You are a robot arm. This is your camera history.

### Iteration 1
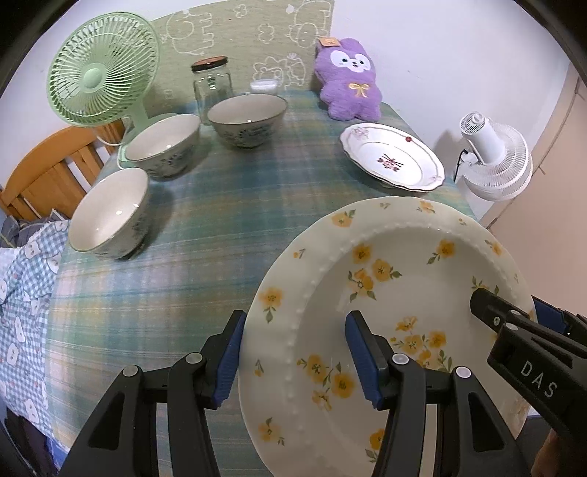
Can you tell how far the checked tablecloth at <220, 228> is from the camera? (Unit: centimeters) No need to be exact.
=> 25 centimetres, roughly.

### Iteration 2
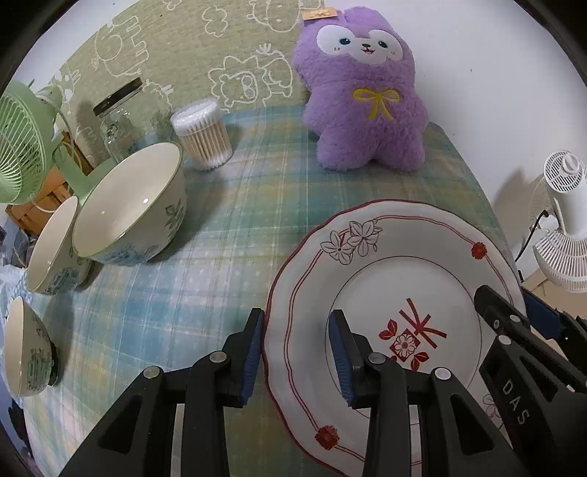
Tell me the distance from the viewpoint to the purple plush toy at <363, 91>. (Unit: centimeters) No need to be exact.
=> The purple plush toy at <363, 91> sits about 16 centimetres away.
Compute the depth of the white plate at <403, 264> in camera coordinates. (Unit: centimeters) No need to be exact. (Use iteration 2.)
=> Its depth is about 15 centimetres.

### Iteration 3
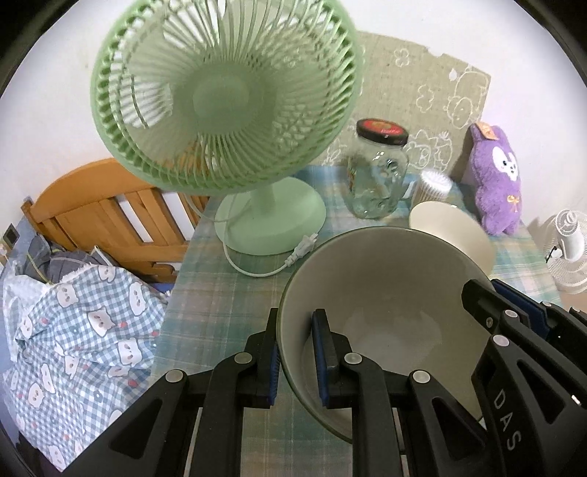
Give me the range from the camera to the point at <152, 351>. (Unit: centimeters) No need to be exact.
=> Roughly 42 centimetres from the viewpoint.
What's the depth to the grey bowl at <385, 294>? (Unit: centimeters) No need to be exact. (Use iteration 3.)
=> Around 15 centimetres.

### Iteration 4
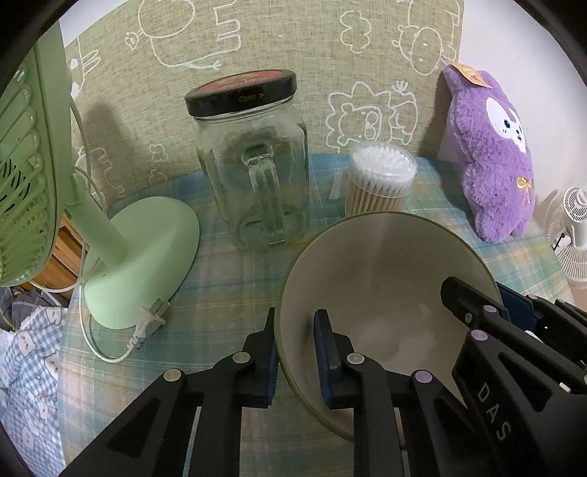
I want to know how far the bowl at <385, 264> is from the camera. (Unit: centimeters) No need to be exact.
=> Its depth is about 14 centimetres.
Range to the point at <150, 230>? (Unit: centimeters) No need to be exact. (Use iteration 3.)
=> About 51 centimetres from the camera.
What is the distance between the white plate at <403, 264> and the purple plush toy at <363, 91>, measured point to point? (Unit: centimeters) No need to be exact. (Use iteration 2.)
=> That's roughly 15 centimetres.
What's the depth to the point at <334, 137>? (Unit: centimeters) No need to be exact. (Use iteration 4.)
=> The point at <334, 137> sits about 25 centimetres away.
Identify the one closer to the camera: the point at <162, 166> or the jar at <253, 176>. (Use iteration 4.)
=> That's the jar at <253, 176>.
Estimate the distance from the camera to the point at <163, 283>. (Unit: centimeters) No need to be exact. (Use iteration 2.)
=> 17 centimetres from the camera.
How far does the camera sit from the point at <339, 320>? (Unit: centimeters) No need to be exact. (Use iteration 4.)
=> Estimated at 14 centimetres.
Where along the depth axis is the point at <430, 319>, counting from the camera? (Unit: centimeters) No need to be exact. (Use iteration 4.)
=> Depth: 13 centimetres.
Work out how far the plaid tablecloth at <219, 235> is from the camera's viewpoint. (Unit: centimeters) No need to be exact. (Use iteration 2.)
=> 19 centimetres from the camera.
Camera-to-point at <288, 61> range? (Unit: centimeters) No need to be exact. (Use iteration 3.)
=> Around 10 centimetres.
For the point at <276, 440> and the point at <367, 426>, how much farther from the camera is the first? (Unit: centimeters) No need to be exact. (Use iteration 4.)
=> About 7 centimetres.
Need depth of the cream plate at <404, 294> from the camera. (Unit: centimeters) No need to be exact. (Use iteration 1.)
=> Approximately 13 centimetres.
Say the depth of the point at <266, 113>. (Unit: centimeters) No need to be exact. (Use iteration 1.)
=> 32 centimetres or so.
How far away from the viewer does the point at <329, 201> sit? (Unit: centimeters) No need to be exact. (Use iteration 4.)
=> I'd estimate 23 centimetres.
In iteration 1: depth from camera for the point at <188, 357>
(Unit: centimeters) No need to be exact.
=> Maybe 7 centimetres.
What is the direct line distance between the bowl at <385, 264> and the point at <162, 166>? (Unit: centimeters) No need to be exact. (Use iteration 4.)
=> Roughly 29 centimetres.
